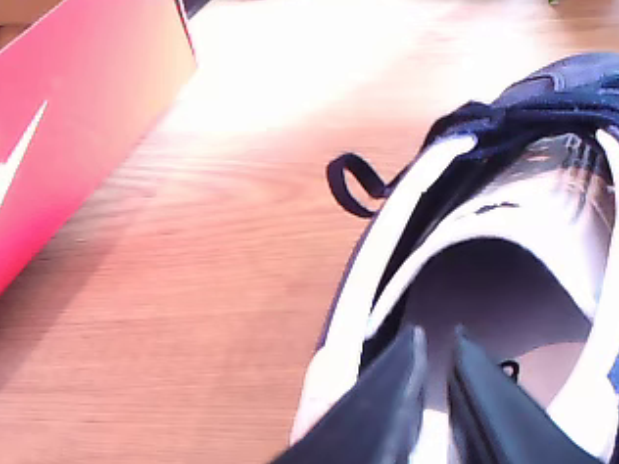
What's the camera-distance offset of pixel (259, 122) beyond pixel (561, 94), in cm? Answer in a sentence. Subtracting the depth of pixel (561, 94) from that of pixel (259, 122) gives 17.7 cm.
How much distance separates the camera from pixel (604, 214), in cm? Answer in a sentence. The z-distance from the camera to pixel (604, 214) is 23.5 cm.
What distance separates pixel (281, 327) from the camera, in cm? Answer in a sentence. Measured from the camera, pixel (281, 327) is 32.6 cm away.
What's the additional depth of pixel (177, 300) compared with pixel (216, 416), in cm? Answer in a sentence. The depth offset of pixel (177, 300) relative to pixel (216, 416) is 4.8 cm.
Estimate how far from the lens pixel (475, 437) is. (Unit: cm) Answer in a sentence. In this image, the depth of pixel (475, 437) is roughly 9.9 cm.
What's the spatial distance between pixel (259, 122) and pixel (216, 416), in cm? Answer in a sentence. Pixel (216, 416) lies at a distance from pixel (259, 122) of about 18.1 cm.
